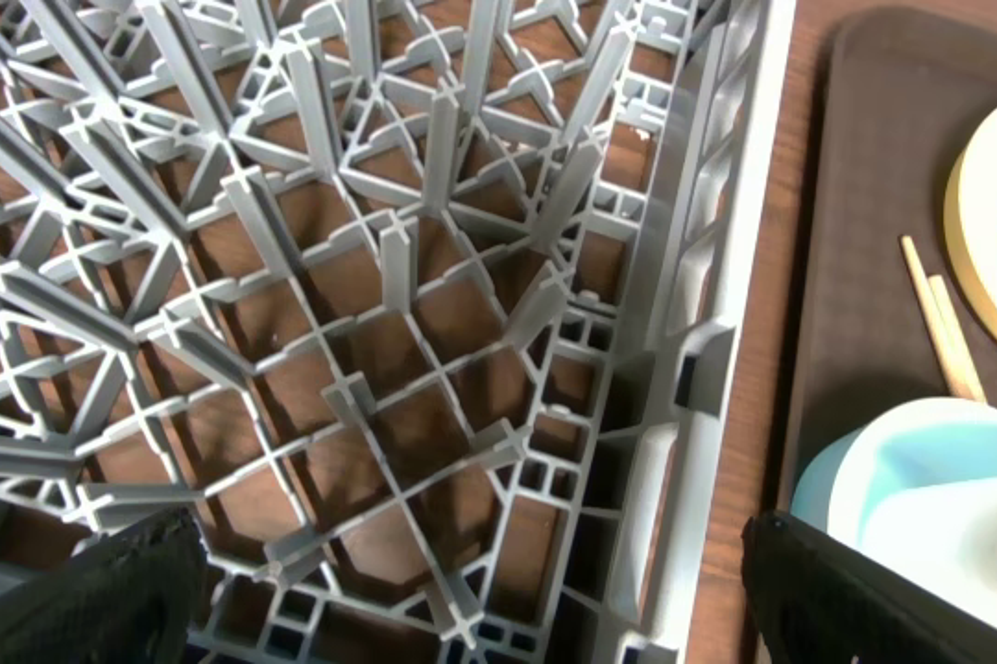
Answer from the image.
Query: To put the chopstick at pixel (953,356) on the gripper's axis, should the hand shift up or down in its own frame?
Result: Move down.
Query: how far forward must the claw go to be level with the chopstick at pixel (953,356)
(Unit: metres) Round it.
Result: Something like 0.19m.
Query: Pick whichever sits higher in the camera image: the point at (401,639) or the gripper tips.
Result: The gripper tips are higher in the camera image.
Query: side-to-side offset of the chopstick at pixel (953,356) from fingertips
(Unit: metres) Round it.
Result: Looks like 0.24m to the right.
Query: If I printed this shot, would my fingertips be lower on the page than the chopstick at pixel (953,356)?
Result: Yes.
